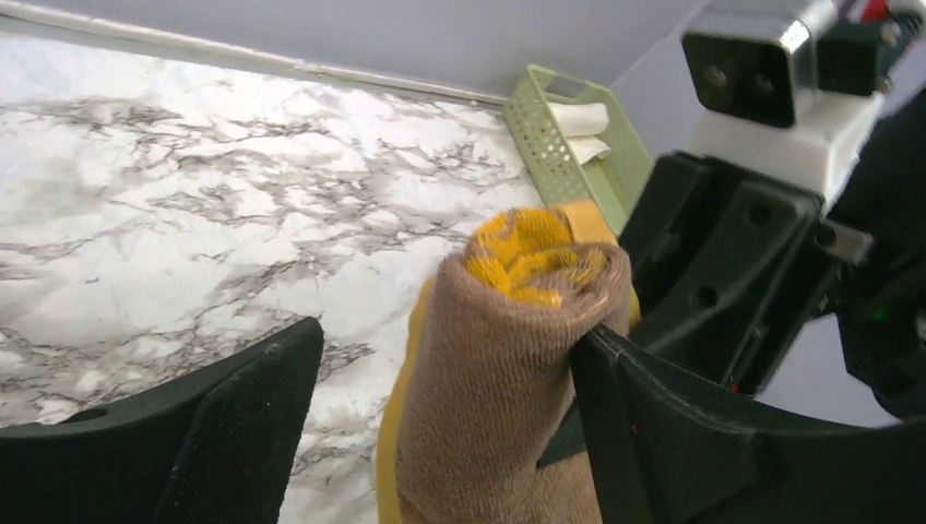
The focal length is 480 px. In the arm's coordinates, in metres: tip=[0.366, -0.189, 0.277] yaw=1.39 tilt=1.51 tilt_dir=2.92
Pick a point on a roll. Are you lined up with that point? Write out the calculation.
Roll: pixel (497, 371)
Where the gripper would land if lowered straight down: (444, 326)
Error right in the image ~ 0.004 m
Error up in the image ~ -0.022 m
Image right, in the arm's axes = (cos(yaw), sin(yaw)) = (cos(1.39), sin(1.39)) = (0.180, 0.984)
Image up, in the arm's axes = (-sin(yaw), cos(yaw)) = (-0.984, 0.180)
Move = error right * image right + error up * image up = 0.004 * (0.180, 0.984) + (-0.022) * (-0.984, 0.180) = (0.022, 0.000) m
Goal = tip + move = (0.366, -0.189) + (0.022, 0.000) = (0.388, -0.189) m
Distance to move = sqrt(0.022**2 + 0.000**2) = 0.022 m
Lined up (within 0.02 m)? 0.022 >= 0.02, so no
